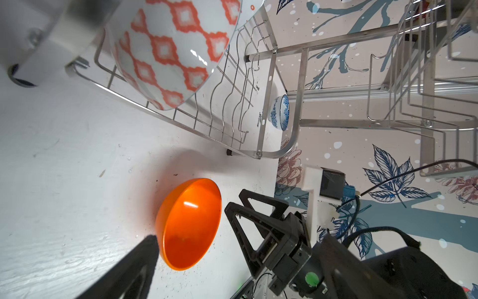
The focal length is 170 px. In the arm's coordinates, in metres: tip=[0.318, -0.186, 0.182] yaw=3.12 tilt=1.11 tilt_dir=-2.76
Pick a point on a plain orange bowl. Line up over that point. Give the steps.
Plain orange bowl: pixel (188, 217)
Going straight down, the gripper lands at: (91, 189)
Gap right in the image ≈ 0.113 m
Gap up in the image ≈ -0.076 m
Image right, in the arm's axes = (cos(yaw), sin(yaw)) = (cos(3.12), sin(3.12)) = (-1.000, 0.022)
Image up, in the arm's axes = (-sin(yaw), cos(yaw)) = (-0.022, -1.000)
Move = gap right × image right + gap up × image up = 0.113 × (-1.000, 0.022) + (-0.076) × (-0.022, -1.000) = (-0.111, 0.078) m
New position = tip + move = (0.318, -0.186) + (-0.111, 0.078) = (0.207, -0.108) m
Length of the move = √((-0.111)² + 0.078²) = 0.136 m
Lined up before the move (within 0.02 m)? 0.136 ≥ 0.02, so no
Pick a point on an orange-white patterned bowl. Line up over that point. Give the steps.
Orange-white patterned bowl: pixel (170, 37)
Going straight down, the gripper lands at: (91, 189)
Gap right in the image ≈ -0.007 m (as if seen from straight overhead; perspective puts the point's pixel right of the landing spot)
Gap up in the image ≈ 0.107 m
Image right, in the arm's axes = (cos(yaw), sin(yaw)) = (cos(3.12), sin(3.12)) = (-1.000, 0.022)
Image up, in the arm's axes = (-sin(yaw), cos(yaw)) = (-0.022, -1.000)
Move = gap right × image right + gap up × image up = -0.007 × (-1.000, 0.022) + 0.107 × (-0.022, -1.000) = (0.005, -0.107) m
New position = tip + move = (0.318, -0.186) + (0.005, -0.107) = (0.323, -0.293) m
Length of the move = √(0.005² + (-0.107)²) = 0.107 m
Lined up before the move (within 0.02 m)? 0.107 ≥ 0.02, so no
